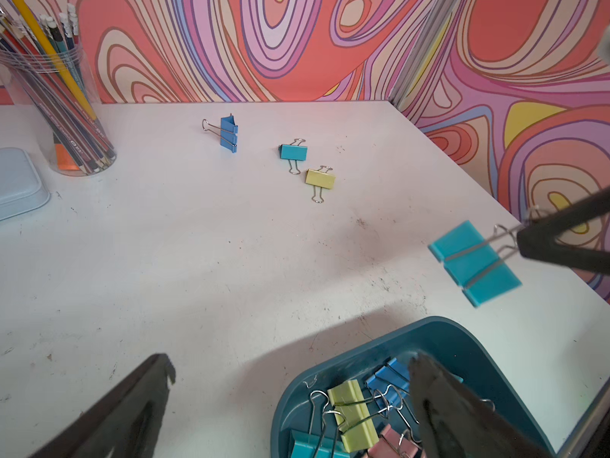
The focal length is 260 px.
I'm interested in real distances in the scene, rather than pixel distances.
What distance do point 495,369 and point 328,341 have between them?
0.17 metres

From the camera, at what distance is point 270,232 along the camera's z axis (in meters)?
0.38

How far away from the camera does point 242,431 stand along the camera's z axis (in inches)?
9.29

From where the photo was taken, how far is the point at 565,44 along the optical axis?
0.53 metres

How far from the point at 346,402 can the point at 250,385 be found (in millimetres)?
97

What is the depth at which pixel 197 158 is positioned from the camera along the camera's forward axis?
1.400ft

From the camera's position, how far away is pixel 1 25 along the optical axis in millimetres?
216

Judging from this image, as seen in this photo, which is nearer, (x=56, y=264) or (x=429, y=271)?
(x=56, y=264)

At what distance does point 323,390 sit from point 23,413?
263 mm

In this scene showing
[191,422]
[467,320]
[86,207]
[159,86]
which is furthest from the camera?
[159,86]

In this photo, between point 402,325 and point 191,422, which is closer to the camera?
point 191,422

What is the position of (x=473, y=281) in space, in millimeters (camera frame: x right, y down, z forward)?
(123, 36, 199)

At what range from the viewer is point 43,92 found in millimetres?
264

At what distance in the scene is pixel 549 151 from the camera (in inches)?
22.95

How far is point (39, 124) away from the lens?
286 mm

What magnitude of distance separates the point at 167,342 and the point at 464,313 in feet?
1.31

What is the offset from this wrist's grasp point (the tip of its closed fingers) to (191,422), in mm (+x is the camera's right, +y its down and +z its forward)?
(-97, 115, 132)

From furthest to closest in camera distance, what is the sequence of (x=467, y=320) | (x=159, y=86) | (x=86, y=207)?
(x=159, y=86) > (x=467, y=320) > (x=86, y=207)

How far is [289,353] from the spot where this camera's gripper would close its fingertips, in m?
0.21

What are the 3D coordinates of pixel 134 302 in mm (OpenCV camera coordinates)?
(-189, 75, 270)

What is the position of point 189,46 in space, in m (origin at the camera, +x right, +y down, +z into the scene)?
(-0.227, -0.334, 0.479)

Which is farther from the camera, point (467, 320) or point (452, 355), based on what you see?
point (467, 320)

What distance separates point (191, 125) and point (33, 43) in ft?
0.82

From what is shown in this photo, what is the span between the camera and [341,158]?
1.791 ft

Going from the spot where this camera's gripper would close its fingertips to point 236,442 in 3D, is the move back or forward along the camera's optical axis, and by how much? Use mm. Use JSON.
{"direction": "forward", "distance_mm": 135}

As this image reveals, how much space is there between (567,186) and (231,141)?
690 millimetres

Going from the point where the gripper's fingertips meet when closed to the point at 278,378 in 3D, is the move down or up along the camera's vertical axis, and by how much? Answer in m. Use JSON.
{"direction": "down", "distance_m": 0.098}
